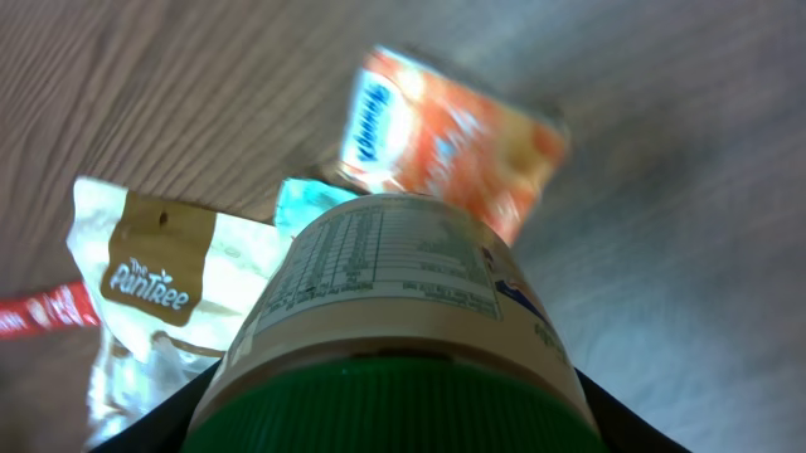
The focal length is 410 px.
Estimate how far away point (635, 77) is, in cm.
14.4
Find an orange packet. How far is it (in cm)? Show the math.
Position in the image: (441, 142)
Edge pixels: (351, 108), (540, 191)
Size in pixels = sqrt((540 - 351)**2 + (191 - 108)**2) = 206 px
Actual size ~ 7.7 cm
Distance from the camera = focal length * actual size / size in pixels = 410 * 7.7 / 206 = 15.3 cm
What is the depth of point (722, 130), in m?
0.140
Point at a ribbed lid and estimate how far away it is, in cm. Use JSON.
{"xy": [362, 404], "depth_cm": 5.4}
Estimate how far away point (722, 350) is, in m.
0.163
